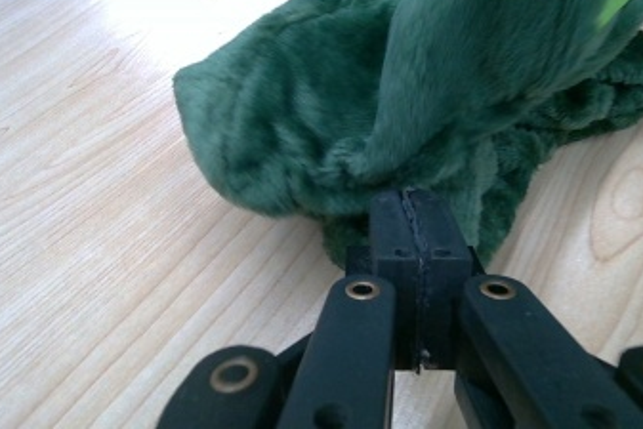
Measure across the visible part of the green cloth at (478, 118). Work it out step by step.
Actual size ≈ 16.8 cm
Endpoints: (182, 118), (640, 118)
Size in pixels = 640 - 182 = 458 px
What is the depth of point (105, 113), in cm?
22.0
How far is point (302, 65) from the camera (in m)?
0.118
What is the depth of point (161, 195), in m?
0.183
